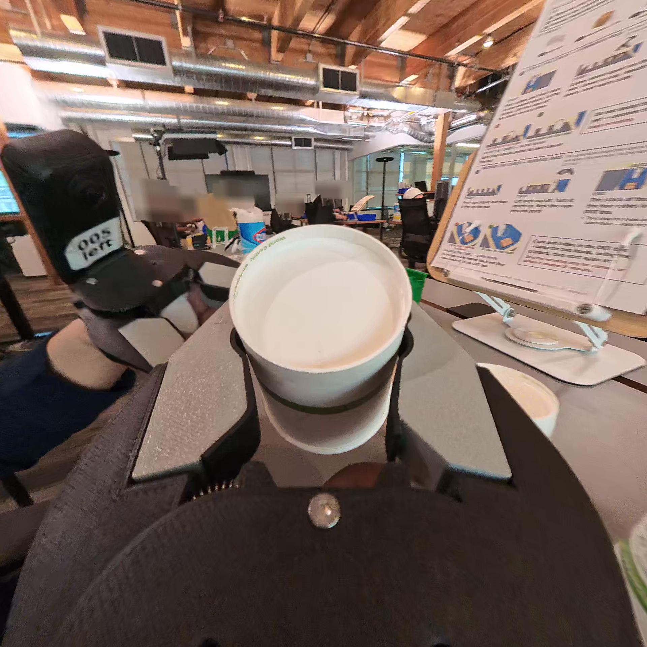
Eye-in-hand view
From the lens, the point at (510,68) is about 487 cm away.
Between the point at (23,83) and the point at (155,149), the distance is 503 cm.
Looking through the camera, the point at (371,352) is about 9 cm away.
